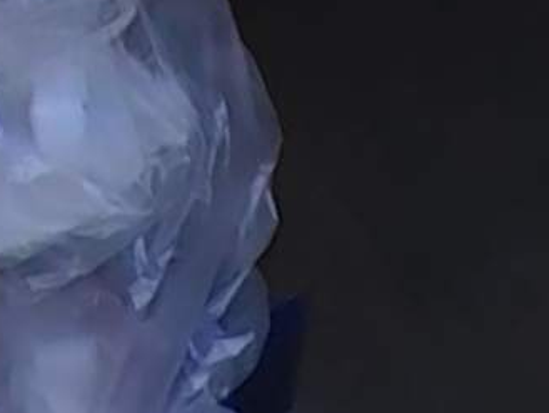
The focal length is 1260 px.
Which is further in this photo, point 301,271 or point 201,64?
point 301,271

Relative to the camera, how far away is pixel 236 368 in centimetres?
62.6

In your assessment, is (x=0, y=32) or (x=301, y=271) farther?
(x=301, y=271)

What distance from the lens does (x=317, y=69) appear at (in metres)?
1.640

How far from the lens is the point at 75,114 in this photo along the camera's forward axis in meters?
0.519

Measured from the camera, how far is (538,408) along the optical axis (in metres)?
1.067

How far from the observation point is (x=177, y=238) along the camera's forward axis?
1.738ft

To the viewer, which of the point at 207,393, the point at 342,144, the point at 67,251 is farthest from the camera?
the point at 342,144

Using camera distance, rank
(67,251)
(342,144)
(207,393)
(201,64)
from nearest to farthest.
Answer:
(67,251) → (201,64) → (207,393) → (342,144)

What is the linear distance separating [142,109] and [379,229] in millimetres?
1223

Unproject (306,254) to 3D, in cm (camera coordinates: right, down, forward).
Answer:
(4.3, 6.6, 173.9)

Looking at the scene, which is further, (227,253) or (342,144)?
(342,144)

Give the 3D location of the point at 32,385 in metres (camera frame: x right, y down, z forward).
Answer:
(-0.103, 0.076, 0.530)

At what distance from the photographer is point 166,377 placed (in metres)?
0.588

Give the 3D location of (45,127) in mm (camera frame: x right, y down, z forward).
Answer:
(-93, -32, 511)

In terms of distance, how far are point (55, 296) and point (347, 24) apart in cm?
120.5

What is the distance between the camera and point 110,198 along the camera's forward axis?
0.489 metres

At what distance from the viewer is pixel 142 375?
57.7 centimetres

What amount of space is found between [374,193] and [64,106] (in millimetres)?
1257

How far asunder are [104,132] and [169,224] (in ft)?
0.155

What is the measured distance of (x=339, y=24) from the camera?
1645mm

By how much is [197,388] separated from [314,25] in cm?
104.6

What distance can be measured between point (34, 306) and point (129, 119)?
0.087 metres
